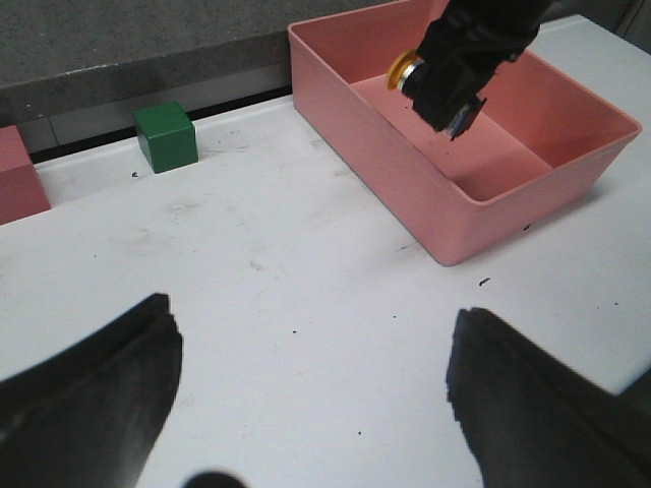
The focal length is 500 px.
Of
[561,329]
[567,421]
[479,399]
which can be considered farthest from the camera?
[561,329]

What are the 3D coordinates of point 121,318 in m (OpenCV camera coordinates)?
(-0.039, 0.018, 0.095)

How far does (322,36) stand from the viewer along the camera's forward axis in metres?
0.586

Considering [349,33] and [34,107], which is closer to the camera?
[34,107]

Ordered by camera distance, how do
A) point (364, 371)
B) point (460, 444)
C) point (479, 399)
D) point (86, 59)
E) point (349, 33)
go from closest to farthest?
point (479, 399) → point (460, 444) → point (364, 371) → point (86, 59) → point (349, 33)

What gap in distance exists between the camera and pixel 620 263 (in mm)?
508

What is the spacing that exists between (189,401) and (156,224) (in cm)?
18.3

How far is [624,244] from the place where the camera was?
20.74 inches

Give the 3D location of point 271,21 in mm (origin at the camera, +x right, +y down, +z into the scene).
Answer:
(-63, -228, 572)

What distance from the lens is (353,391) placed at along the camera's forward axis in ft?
1.279

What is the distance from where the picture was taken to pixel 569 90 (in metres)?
0.553

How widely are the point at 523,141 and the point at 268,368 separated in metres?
0.427

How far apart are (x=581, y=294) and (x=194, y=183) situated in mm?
398

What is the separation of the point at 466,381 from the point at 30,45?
0.545m

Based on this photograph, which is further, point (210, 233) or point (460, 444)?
point (210, 233)

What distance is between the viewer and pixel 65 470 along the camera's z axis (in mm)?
71

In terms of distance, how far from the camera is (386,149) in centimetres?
48.0

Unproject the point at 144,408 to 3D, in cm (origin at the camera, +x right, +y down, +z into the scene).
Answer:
(-3.4, 3.5, 9.5)

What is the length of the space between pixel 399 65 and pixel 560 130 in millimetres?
283

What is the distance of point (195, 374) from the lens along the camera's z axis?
38.7cm

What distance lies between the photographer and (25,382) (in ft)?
0.235

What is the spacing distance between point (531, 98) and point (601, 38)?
367mm
